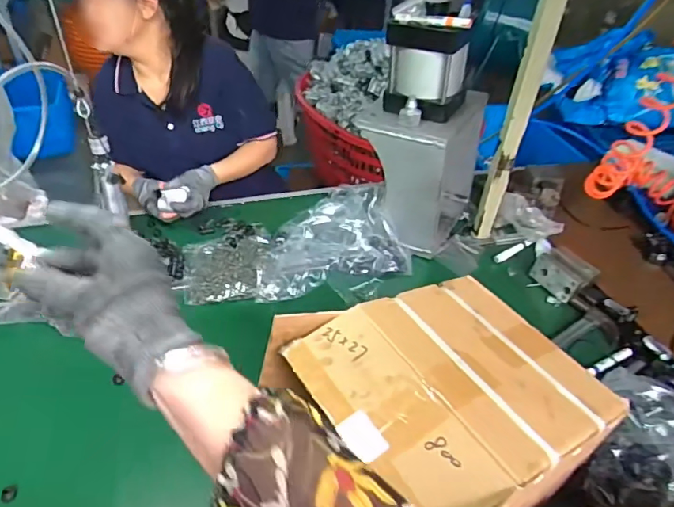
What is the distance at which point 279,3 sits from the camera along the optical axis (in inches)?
88.39

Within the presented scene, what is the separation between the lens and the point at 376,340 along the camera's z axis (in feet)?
1.977

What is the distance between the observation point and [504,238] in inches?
47.36

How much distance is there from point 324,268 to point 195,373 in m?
0.713

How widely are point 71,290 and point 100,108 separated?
3.331 feet

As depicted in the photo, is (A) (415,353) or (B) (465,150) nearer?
(A) (415,353)

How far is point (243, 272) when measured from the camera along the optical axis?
101.6cm

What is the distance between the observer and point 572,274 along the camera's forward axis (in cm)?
101.3

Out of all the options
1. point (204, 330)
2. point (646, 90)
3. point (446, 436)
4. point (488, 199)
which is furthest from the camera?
point (646, 90)

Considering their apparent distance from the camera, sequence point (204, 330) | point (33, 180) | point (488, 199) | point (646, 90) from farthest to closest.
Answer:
point (33, 180)
point (646, 90)
point (488, 199)
point (204, 330)

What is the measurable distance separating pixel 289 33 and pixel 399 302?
2.040 metres

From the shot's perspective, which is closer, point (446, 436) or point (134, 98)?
point (446, 436)

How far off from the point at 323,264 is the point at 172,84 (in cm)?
55.5

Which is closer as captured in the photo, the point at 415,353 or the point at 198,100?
the point at 415,353

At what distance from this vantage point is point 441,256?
111.8 cm

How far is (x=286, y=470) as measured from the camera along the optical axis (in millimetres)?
278

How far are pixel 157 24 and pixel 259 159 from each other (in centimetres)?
37.1

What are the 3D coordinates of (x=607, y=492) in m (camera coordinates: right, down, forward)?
(0.379, 0.335, 0.689)

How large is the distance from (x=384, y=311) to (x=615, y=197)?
947mm

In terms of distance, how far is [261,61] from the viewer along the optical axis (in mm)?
2448

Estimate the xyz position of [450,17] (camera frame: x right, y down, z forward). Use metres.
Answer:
(0.206, -0.427, 0.891)

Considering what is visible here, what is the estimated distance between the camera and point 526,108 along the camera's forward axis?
0.977 m

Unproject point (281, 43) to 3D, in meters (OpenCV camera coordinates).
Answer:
(-0.271, -1.017, 2.385)
